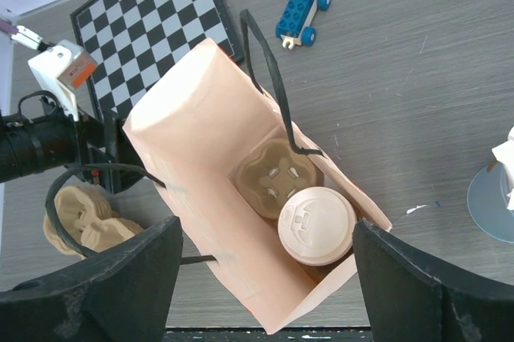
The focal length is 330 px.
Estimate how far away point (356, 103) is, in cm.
49.8
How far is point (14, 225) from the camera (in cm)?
69.2
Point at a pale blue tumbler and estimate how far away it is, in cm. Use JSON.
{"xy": [492, 207], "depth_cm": 39.9}
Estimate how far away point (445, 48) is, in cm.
46.8
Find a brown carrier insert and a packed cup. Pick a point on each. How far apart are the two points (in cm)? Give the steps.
Brown carrier insert: at (269, 178), depth ≈ 52.0 cm
Packed cup: at (315, 225), depth ≈ 36.4 cm
Gap across the image ≈ 7.6 cm
Depth gap = 52.0 - 36.4 = 15.6 cm
Total distance = √(gap across the image² + depth gap²) = √(7.6² + 15.6²) = 17.4 cm
